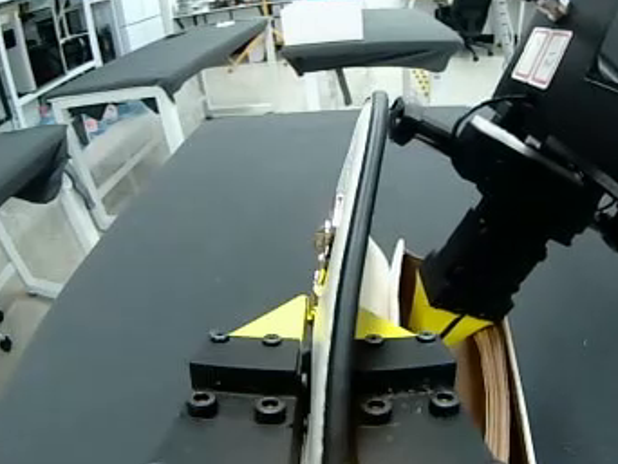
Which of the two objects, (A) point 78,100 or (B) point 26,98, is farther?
(B) point 26,98

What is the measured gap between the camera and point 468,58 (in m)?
4.207

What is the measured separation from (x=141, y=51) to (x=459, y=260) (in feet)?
7.418

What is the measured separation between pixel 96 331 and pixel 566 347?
442 mm

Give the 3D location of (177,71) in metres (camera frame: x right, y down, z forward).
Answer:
(-0.512, -0.599, 1.314)

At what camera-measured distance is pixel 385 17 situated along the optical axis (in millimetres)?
1836

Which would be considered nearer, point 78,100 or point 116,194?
point 78,100

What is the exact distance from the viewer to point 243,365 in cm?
8.1

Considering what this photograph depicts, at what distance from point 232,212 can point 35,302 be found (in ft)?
4.993

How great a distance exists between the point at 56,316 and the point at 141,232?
0.551 feet

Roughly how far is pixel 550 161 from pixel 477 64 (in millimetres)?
4804

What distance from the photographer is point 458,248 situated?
0.177 m

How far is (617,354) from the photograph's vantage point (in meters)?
0.244

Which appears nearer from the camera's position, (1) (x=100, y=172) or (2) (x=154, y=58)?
(2) (x=154, y=58)

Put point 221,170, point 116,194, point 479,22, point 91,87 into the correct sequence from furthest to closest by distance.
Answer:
point 479,22
point 116,194
point 91,87
point 221,170

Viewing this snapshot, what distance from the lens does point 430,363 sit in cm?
7.9

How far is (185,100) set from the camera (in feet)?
11.054

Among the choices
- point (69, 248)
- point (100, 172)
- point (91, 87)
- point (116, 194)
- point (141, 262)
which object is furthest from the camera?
point (100, 172)

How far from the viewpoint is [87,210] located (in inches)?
43.38

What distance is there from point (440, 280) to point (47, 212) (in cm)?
267.1

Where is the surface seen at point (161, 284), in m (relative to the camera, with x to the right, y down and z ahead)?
(-0.160, 0.062, 0.397)

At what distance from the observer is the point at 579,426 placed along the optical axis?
209 mm

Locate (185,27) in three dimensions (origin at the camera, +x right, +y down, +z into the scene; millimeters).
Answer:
(-1826, -2858, 4723)
